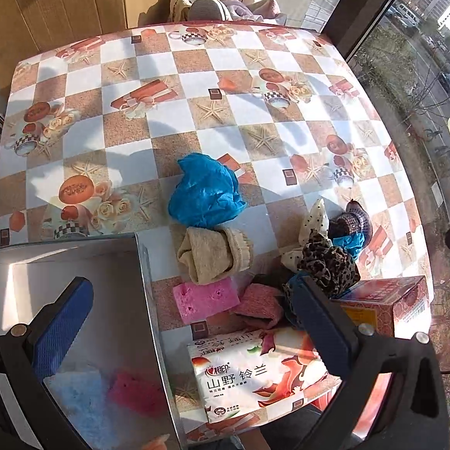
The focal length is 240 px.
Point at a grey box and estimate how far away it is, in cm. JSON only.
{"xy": [58, 280], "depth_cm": 26.2}
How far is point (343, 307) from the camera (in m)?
0.22
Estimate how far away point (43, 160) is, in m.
0.30
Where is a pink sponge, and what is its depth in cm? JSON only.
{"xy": [206, 299], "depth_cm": 25.8}
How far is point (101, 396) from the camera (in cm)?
22.0
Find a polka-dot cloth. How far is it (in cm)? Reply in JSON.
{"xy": [314, 219], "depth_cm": 26.2}
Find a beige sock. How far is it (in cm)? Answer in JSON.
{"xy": [215, 254], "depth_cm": 24.8}
